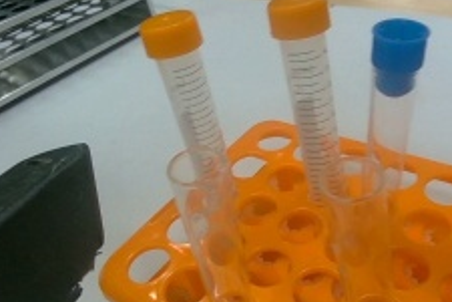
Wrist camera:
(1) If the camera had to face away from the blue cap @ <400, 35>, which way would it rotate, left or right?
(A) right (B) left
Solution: (B) left
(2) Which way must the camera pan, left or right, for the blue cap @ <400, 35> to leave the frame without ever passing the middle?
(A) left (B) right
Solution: (A) left
